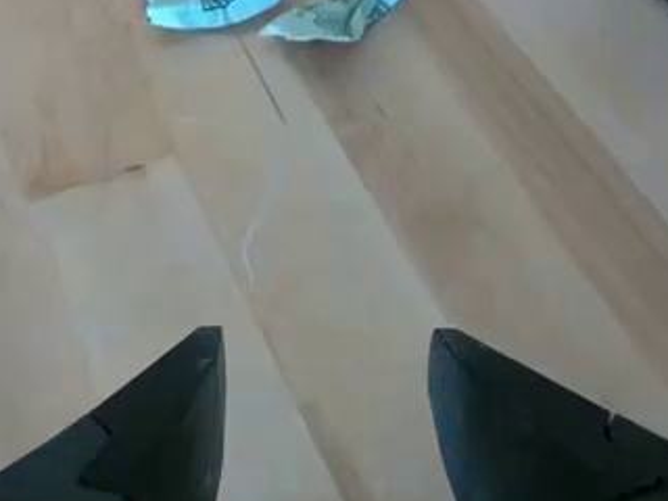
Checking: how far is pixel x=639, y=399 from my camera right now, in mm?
approx. 182 millimeters
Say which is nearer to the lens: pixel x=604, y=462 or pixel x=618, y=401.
pixel x=604, y=462
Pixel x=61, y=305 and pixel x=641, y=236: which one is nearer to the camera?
pixel x=61, y=305
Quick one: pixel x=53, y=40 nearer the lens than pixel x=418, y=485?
no
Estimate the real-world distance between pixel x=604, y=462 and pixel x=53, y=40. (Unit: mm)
approx. 194 millimeters
